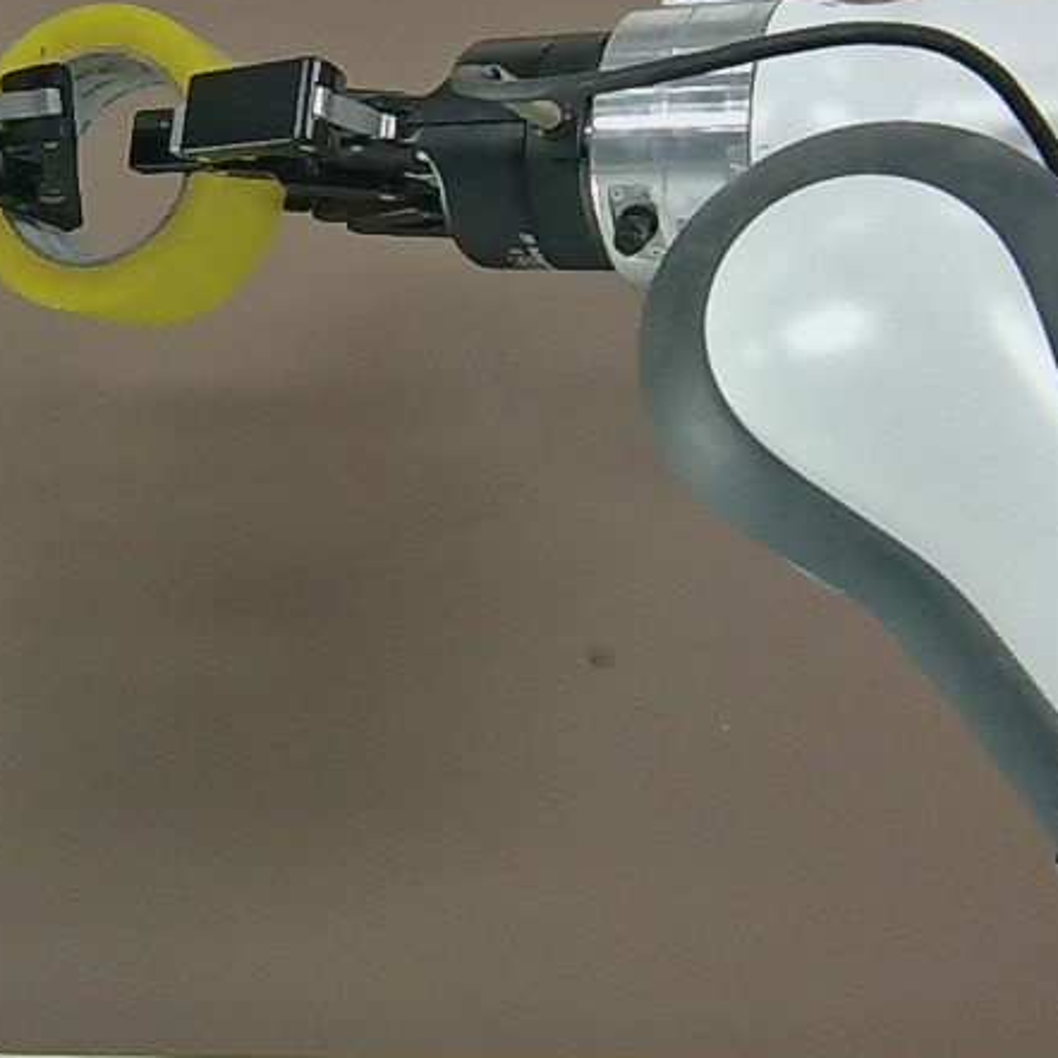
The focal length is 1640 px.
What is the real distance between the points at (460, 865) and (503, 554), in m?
0.157
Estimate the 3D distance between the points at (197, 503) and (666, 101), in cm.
44.5
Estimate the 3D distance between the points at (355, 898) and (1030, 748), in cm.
57.3
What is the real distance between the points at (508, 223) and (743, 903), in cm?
48.6
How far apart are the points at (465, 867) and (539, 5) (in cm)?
44.6
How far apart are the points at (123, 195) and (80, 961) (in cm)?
38.6
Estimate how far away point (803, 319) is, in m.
0.331
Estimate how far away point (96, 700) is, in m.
0.840
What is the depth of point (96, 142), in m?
0.857
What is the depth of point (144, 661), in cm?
83.8
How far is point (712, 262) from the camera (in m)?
0.351
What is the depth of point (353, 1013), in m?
0.820
